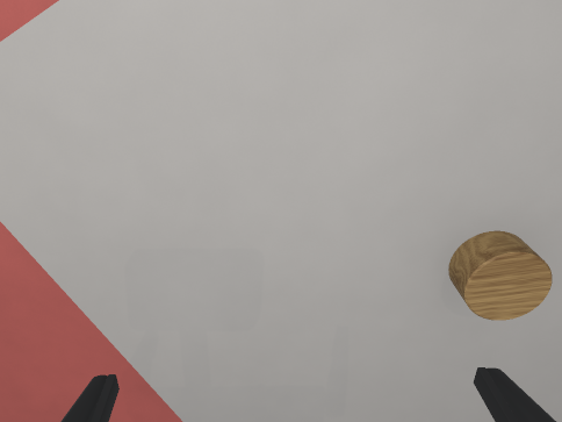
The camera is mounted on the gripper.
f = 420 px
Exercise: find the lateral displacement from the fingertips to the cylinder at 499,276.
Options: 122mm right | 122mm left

122mm right

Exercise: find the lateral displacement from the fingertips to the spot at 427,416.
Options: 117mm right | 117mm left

117mm right

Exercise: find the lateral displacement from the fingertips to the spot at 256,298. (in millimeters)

10mm left

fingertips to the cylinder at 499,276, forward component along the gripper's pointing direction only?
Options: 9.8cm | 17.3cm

9.8cm

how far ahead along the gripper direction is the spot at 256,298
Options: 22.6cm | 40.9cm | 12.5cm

12.5cm

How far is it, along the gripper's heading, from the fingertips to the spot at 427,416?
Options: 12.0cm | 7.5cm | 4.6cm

12.0cm

